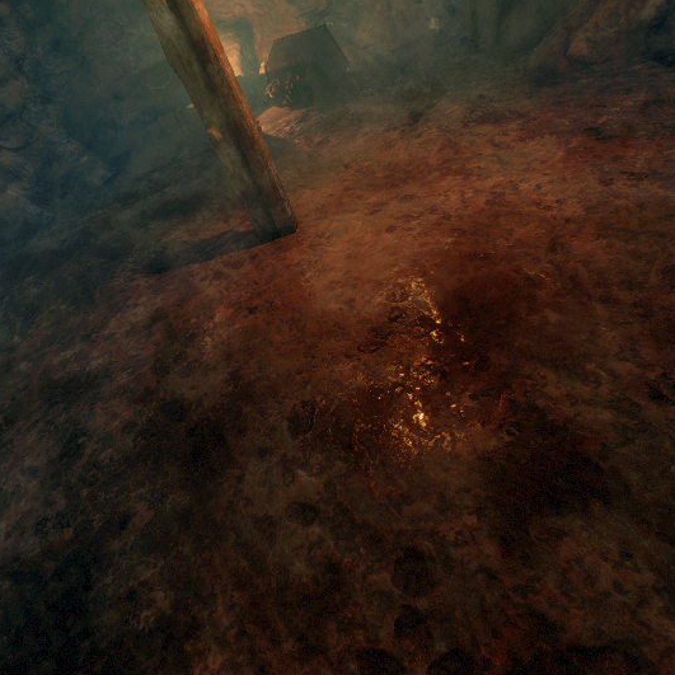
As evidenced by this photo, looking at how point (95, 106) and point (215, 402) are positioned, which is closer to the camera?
point (215, 402)

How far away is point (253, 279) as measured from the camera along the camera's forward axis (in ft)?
15.3

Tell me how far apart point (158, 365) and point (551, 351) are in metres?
3.48

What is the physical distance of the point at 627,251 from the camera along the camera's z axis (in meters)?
3.18

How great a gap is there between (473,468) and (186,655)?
184 cm

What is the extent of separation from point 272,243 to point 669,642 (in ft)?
15.3

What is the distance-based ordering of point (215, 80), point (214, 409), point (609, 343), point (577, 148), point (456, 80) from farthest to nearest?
1. point (456, 80)
2. point (577, 148)
3. point (215, 80)
4. point (214, 409)
5. point (609, 343)

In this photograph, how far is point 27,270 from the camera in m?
7.25

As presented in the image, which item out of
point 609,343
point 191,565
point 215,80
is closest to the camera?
point 191,565

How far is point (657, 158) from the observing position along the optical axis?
3813 mm

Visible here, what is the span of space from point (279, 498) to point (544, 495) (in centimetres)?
152

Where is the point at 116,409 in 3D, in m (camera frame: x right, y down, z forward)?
(-2.06, 0.67, 3.74)

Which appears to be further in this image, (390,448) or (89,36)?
(89,36)

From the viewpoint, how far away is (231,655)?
84.2 inches

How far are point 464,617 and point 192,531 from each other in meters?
1.71

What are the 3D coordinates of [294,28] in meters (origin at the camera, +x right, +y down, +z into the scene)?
(-1.23, -8.65, 10.96)

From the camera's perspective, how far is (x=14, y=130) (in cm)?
912

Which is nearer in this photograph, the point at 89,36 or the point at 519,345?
the point at 519,345

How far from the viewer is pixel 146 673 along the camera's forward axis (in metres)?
2.20

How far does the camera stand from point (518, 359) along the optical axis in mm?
2831

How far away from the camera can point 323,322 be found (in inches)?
145

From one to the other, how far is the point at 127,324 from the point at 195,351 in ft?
4.10

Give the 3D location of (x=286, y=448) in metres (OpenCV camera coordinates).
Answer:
(-0.36, 0.76, 2.83)
